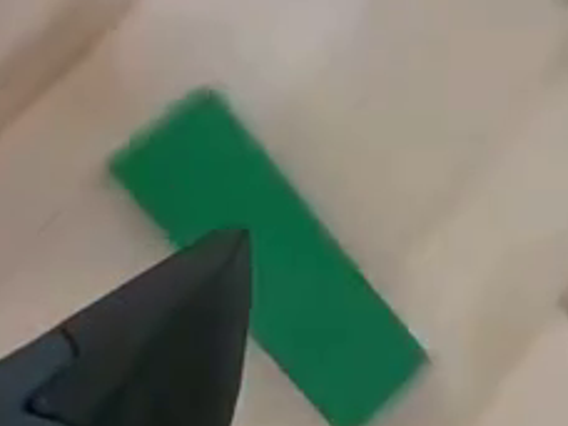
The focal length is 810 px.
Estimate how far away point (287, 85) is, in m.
0.176
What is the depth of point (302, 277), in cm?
16.9
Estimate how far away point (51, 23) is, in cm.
15.7
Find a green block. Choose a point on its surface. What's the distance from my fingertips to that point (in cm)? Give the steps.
Where the fingertips would meet: pixel (448, 267), depth ≈ 11.0 cm
Green block: pixel (272, 257), depth ≈ 16.7 cm
Forward = object depth - fingertip depth = 16.7 - 11.0 = 5.7 cm
Right of the fingertips ≈ -3.1 cm
Down from the fingertips ≈ 0.8 cm
Distance = √(forward² + right² + down²) = √(5.7² + (-3.1)² + 0.8²) = 6.5 cm
